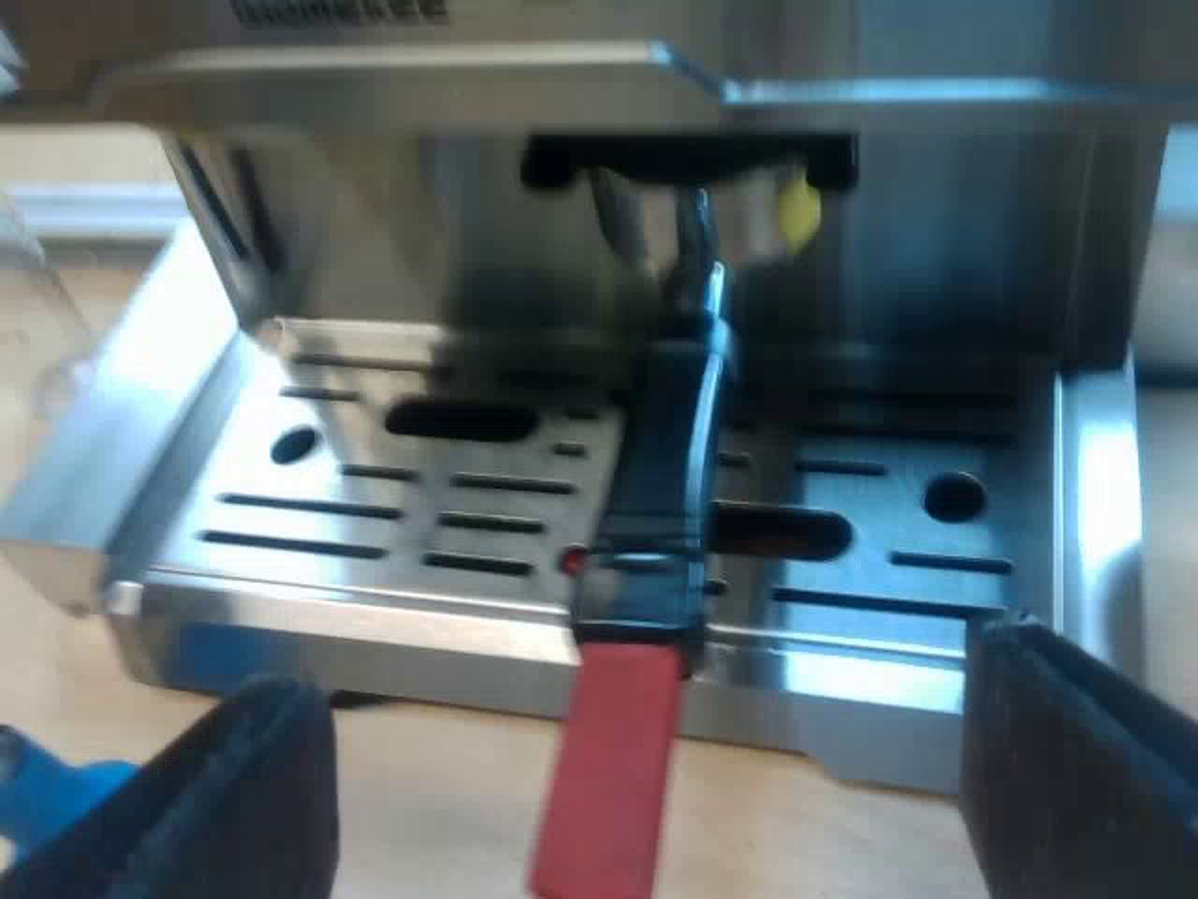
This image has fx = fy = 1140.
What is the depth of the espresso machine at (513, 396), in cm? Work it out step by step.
Actual span ≈ 37.4 cm
Edge pixels: (81, 396), (1133, 396)
Apparent span = 1133 - 81 = 1052 px
Depth = focal length × actual span / apparent span = 1140 × 37.4 / 1052 = 40.5 cm
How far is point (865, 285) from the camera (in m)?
0.36
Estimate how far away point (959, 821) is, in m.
0.34
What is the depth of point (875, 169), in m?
0.33
